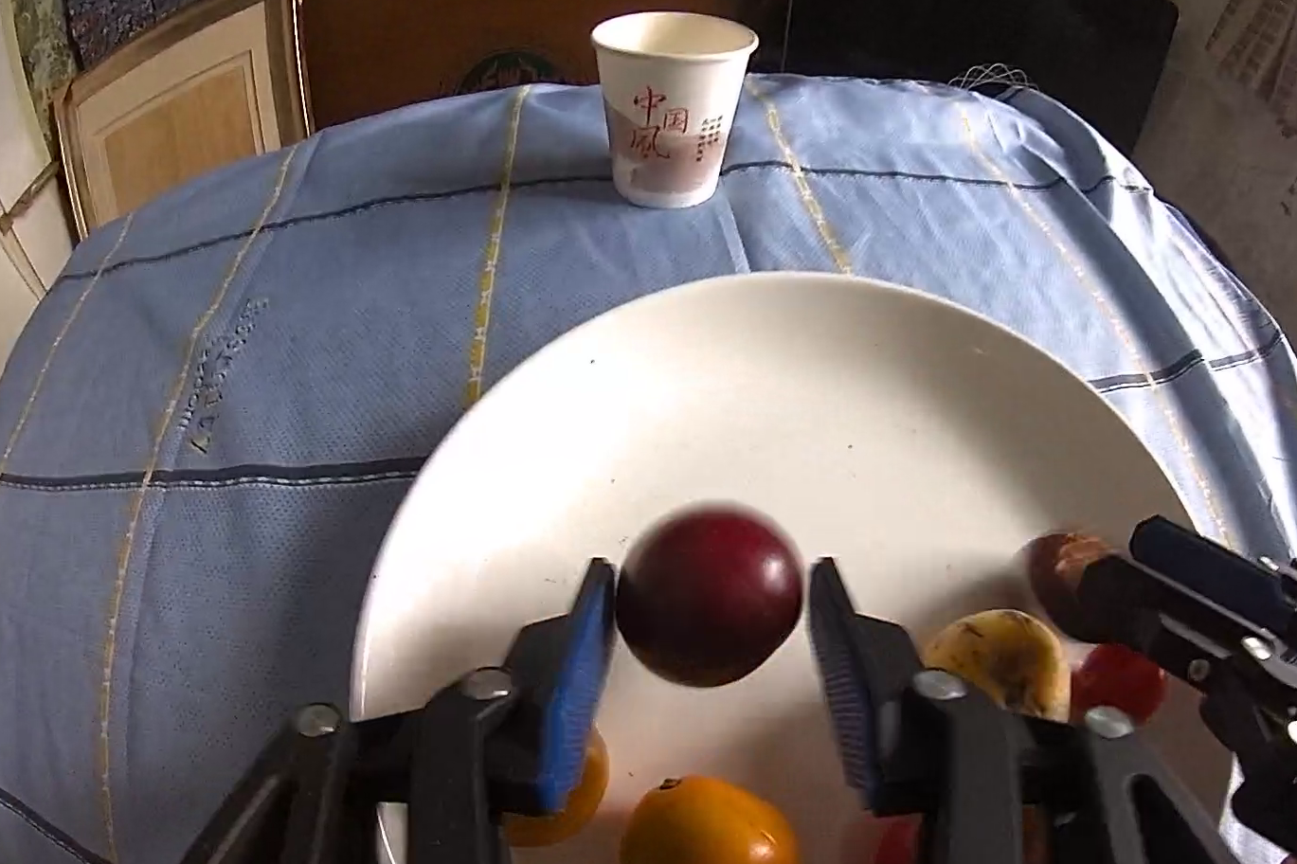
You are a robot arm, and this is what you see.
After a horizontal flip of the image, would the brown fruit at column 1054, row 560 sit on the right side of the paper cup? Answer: no
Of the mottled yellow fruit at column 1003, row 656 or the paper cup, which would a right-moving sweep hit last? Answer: the mottled yellow fruit
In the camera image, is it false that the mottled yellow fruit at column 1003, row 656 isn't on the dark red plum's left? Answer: no
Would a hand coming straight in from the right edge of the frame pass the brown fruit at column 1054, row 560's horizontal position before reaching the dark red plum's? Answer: yes
